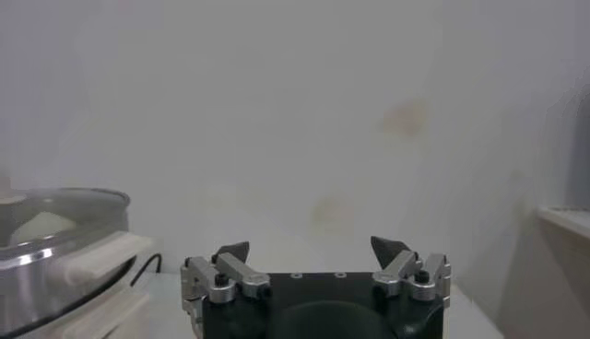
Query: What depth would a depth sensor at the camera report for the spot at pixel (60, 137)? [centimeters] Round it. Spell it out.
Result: Sixty-one centimetres.
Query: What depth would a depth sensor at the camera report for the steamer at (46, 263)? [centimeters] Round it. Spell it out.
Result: Twenty-six centimetres.
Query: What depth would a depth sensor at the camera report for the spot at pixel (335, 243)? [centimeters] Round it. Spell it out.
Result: Sixty-one centimetres.
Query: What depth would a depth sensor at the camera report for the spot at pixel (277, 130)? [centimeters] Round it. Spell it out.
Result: Fifty-seven centimetres.
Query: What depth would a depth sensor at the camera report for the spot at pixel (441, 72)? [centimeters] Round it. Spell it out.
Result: Fifty-three centimetres.
